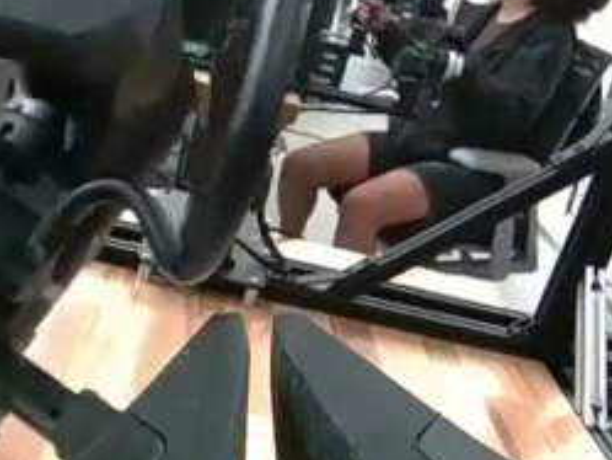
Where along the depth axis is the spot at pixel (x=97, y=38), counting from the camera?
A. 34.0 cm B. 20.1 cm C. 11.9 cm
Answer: B.
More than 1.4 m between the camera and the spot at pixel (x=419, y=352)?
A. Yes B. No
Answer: B.
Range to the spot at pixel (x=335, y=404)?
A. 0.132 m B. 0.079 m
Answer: B.
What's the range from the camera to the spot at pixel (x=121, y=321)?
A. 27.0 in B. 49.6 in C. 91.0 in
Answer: A.
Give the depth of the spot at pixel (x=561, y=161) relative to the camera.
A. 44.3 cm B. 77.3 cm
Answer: B.
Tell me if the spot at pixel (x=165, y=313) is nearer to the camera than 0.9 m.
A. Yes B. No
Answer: A.
